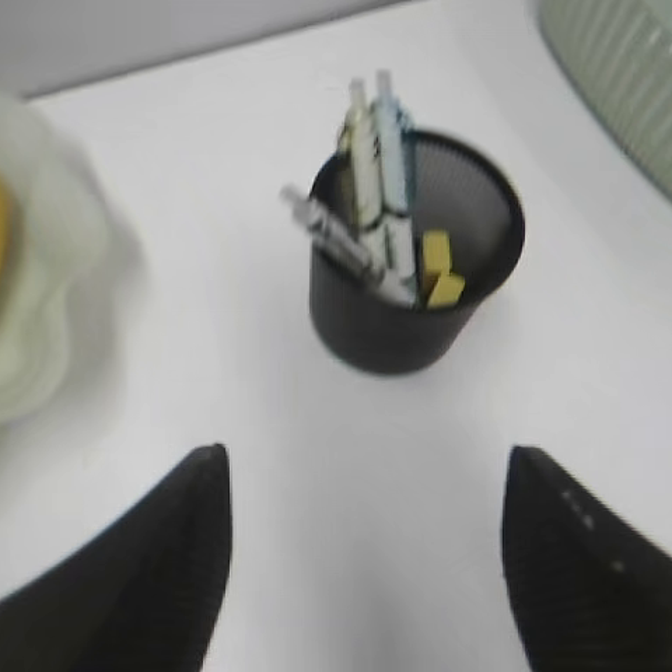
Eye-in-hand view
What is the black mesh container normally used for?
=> Holding pens and stationery
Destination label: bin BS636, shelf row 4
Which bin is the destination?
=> The destination is bin BS636.
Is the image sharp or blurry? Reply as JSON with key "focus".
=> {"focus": "blurry"}
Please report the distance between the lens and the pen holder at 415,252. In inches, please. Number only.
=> 12.9
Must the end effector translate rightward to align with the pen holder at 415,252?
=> Yes
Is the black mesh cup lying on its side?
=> No, it's upright.
